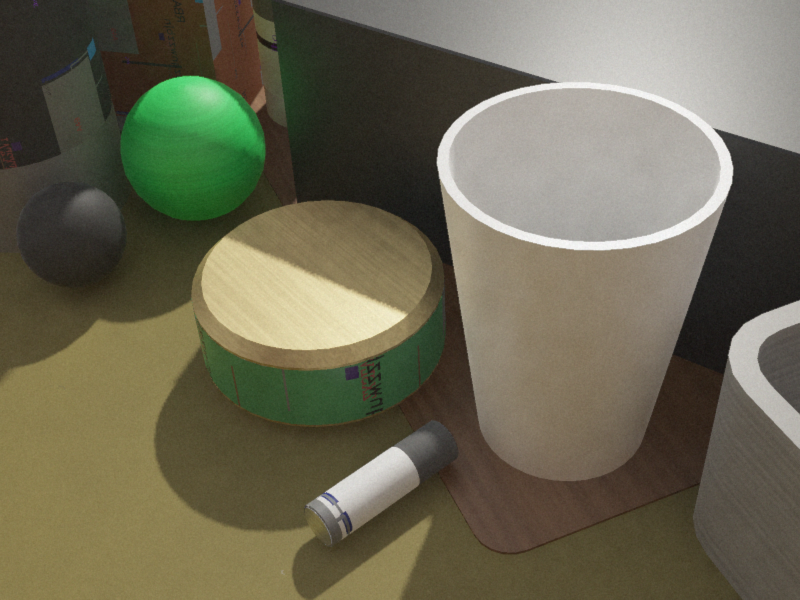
- Please determine whether the can seen at <320, 313> is closer to the camera than the cup seen at <571, 303>. Yes or no?
= no
- The ball seen at <193, 148> from pixel <710, 539>, distance (inches)? No need to be exact. Just the number.
= 9
- In terms of depth, which comes first from the camera: the ball seen at <193, 148> or the battery seen at <380, 483>?
= battery
- Tell me the distance from the viewpoint to pixel <133, 147>. (in inches) No need to be exact. Just the number.
= 17
- depth of pixel <110, 337>
(in inches) No need to be exact. Just the number.
= 16
- How much distance separates the camera from pixel <428, 6> (inches)? No need to be exact. Just the number.
= 15
- Pixel <244, 125> vs pixel <745, 580>: is the first one nearer the camera? Yes or no?
= no
- Depth of pixel <710, 539> from the viewer (inches)? No need to be exact. Just the number.
= 12
